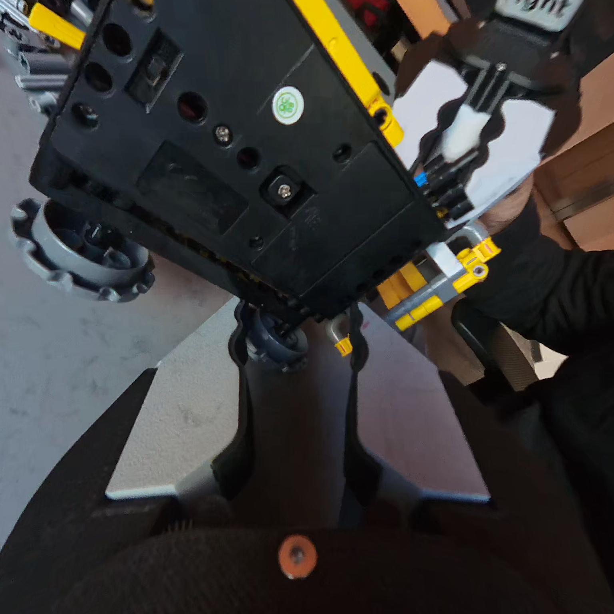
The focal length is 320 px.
By my estimate, point (133, 67) is 70 mm from the camera.
Of point (213, 298) and point (607, 120), the camera is closer to point (213, 298).
Point (192, 467) is at a depth of 63 mm.
Looking through the camera, point (560, 386) is about 301 mm away.
The camera is separated from point (594, 504) by 212 mm.
The range from the camera to point (103, 423) is 73 mm.
